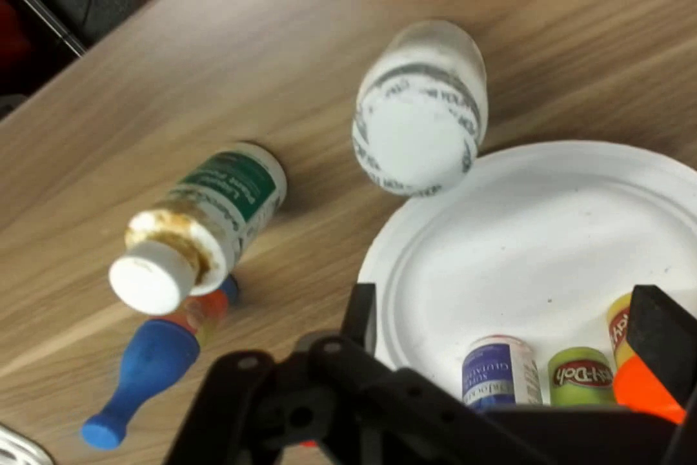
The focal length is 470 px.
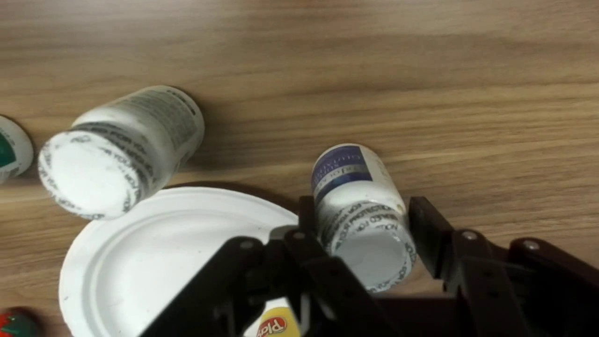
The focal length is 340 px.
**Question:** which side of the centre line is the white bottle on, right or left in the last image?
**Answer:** left

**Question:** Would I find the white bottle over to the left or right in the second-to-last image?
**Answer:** left

